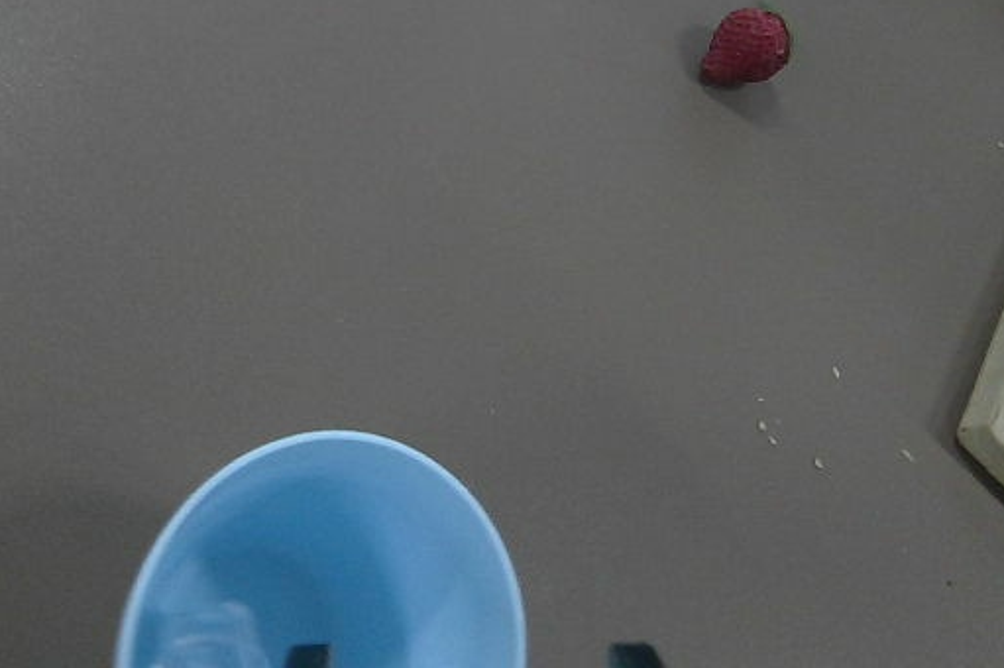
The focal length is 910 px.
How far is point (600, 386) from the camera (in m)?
0.304
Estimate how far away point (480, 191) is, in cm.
32.0
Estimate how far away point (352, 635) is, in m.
0.228
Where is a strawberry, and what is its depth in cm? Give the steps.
Location: (749, 48)
Edges: (710, 47), (790, 47)
Span in the image = 790 - 710 = 80 px
Real span ~ 3.1 cm
Distance = focal length * real span / span in the image = 910 * 3.1 / 80 = 35.3 cm
